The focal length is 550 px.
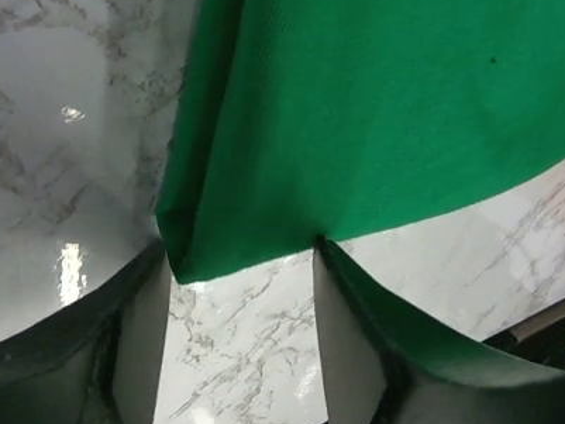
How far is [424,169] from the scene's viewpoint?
16.9 centimetres

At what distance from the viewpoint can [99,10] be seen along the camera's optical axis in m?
0.095

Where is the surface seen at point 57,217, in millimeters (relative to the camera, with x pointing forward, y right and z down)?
(121, -51, 1)

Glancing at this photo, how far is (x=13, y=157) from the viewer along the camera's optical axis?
0.342 ft

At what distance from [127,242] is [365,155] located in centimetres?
6.6

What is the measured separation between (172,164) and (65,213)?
27mm

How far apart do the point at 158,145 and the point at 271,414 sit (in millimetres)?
200

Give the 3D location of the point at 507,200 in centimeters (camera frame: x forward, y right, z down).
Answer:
(26.5, 10.5, -0.6)

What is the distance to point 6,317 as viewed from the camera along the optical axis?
133 millimetres

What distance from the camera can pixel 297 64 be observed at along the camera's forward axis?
0.114m

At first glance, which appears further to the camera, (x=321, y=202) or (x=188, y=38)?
(x=321, y=202)

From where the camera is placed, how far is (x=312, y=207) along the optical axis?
14.8 cm

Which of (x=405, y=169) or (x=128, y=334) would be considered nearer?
(x=128, y=334)

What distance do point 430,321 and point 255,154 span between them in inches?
2.06

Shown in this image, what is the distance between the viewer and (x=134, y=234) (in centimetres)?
13.9

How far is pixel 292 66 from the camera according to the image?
0.114 meters

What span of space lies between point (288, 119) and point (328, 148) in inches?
0.73

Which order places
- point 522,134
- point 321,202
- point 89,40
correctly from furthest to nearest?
point 522,134 > point 321,202 > point 89,40

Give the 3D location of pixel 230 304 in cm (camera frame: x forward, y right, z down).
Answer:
(18.8, -1.8, 3.1)

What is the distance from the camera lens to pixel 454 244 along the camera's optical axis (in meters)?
0.264

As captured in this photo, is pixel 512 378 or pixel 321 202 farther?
pixel 321 202

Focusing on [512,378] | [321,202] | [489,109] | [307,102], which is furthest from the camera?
[489,109]

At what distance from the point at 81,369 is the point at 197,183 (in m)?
0.066
